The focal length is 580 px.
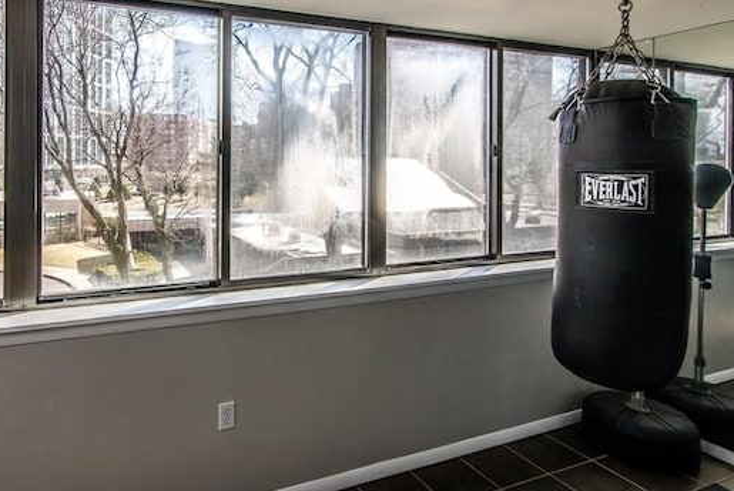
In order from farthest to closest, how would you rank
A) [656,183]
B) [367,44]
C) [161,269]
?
[367,44], [161,269], [656,183]

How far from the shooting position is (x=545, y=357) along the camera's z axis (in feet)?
10.7

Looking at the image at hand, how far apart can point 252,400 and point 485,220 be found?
1729 mm

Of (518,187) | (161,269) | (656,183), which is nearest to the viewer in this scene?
(656,183)

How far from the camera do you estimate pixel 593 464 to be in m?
2.92

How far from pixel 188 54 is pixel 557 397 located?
266cm

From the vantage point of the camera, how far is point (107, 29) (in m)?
2.34

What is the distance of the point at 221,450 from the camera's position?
7.78 feet

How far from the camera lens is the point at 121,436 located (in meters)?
2.18

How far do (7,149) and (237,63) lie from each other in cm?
101

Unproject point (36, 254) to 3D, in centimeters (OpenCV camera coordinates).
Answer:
(-130, 4, 222)

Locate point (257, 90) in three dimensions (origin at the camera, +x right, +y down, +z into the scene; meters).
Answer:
(-0.51, -0.71, 2.66)

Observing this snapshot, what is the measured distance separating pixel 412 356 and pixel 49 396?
1594 millimetres

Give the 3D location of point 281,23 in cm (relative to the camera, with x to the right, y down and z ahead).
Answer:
(-40, -103, 270)

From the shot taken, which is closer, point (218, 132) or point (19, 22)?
point (19, 22)

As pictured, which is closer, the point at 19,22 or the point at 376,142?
the point at 19,22

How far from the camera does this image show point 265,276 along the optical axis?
8.87 ft

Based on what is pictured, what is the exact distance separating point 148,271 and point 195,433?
71 cm

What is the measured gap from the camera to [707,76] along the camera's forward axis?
11.9 feet

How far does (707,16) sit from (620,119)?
4.89 feet

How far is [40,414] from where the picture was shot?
204 centimetres

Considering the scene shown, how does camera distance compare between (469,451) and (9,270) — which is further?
(469,451)

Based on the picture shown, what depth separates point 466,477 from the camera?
2779mm
